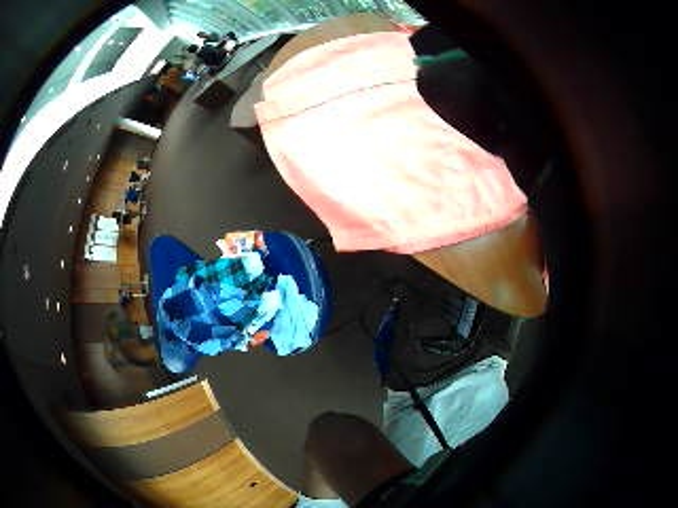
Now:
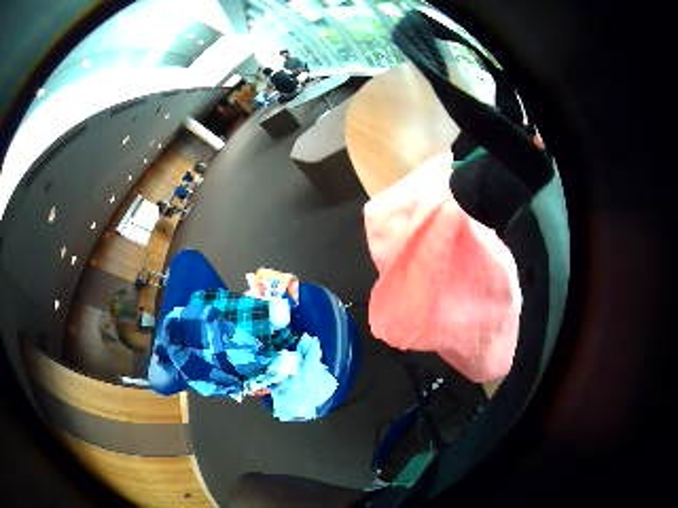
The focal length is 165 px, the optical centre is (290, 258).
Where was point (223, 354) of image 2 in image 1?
[217, 309]
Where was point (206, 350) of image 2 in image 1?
[202, 313]
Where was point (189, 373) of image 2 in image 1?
[195, 339]
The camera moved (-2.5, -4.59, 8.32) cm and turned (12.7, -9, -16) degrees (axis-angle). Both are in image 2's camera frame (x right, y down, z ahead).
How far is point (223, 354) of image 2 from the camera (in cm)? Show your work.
Match in image 1: (217, 309)
Lens distortion: too large to triangulate
Estimated depth ≈ 35.9 cm
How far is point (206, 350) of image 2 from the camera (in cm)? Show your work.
Match in image 1: (202, 313)
Lens distortion: too large to triangulate
Estimated depth ≈ 36.4 cm
